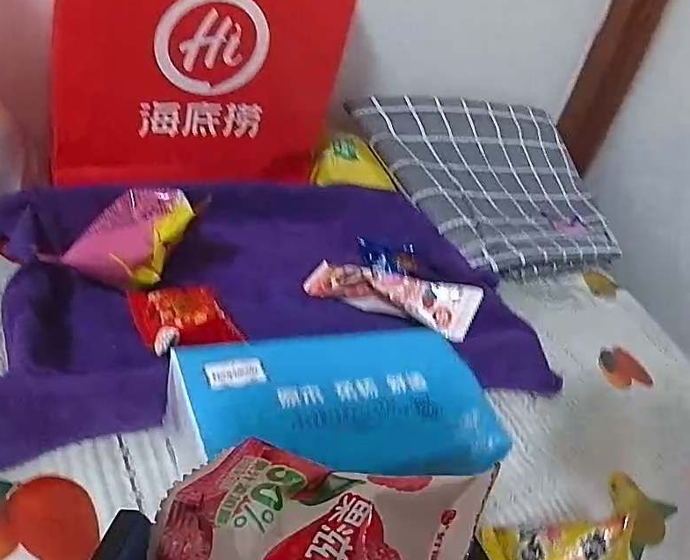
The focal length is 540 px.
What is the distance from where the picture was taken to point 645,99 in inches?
26.49

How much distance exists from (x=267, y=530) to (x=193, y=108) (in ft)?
1.182

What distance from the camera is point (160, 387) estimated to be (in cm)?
25.2

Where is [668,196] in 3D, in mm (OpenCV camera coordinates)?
(459, -138, 668)

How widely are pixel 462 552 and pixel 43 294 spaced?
0.276 meters

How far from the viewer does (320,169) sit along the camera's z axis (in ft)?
1.652

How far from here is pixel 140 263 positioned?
1.033 ft

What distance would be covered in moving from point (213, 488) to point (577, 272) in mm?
576

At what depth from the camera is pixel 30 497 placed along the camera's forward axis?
20.7 centimetres

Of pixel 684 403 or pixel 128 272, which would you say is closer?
pixel 128 272

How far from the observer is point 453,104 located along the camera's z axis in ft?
2.003

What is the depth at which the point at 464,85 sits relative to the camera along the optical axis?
2.103 ft

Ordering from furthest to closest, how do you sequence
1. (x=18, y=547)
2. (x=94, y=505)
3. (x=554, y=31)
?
(x=554, y=31), (x=94, y=505), (x=18, y=547)

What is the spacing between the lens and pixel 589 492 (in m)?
0.316

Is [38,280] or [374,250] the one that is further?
[374,250]

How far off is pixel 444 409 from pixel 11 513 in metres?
0.214

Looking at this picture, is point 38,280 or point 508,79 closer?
point 38,280

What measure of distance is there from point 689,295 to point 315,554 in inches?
29.44

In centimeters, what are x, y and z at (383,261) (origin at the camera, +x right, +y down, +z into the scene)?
(3.0, -1.5, 42.6)

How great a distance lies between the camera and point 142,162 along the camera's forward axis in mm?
398

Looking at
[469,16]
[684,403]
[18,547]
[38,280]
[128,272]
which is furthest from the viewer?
[469,16]

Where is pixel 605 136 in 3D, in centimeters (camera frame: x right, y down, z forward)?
(39.6, -23.2, 74.2)

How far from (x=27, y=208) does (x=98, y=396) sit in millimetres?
183
